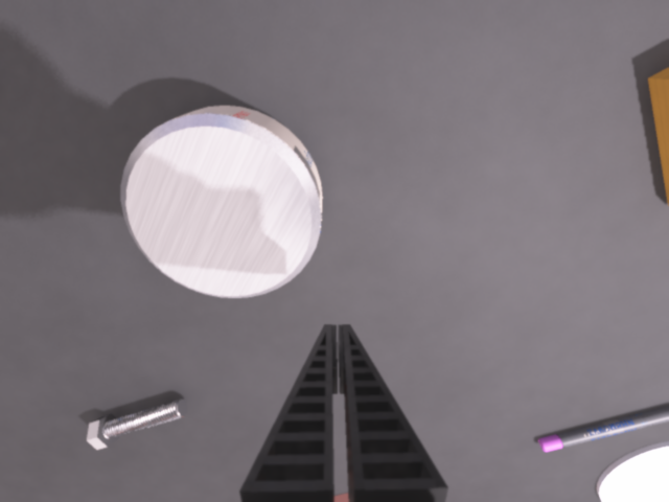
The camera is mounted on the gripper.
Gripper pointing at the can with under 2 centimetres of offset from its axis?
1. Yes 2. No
2
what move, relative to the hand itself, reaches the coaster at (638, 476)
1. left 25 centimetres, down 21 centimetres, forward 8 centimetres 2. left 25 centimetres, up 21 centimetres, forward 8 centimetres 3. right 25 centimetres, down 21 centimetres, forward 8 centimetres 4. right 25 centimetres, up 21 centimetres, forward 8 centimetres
3
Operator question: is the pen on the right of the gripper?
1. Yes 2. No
1
